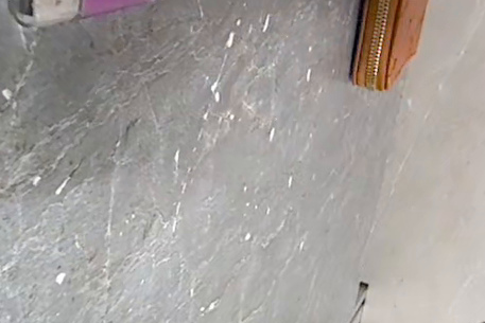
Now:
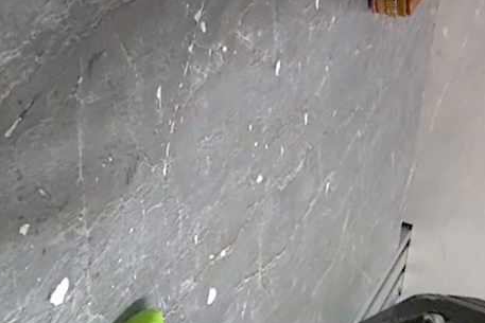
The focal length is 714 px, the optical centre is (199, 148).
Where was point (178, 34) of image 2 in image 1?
[197, 103]
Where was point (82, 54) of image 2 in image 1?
[122, 121]
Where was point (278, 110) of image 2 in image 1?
[269, 173]
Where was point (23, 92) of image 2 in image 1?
[74, 154]
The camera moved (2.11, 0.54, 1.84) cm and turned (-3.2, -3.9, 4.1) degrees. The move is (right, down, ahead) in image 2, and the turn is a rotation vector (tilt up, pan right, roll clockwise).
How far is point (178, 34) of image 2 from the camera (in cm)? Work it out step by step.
Match in image 1: (197, 103)
Lens distortion: small, but non-square pixels can throw off triangulation
Depth ≈ 22.8 cm
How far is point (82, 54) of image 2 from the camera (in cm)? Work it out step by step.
Match in image 1: (122, 121)
Lens distortion: small, but non-square pixels can throw off triangulation
Depth ≈ 18.4 cm
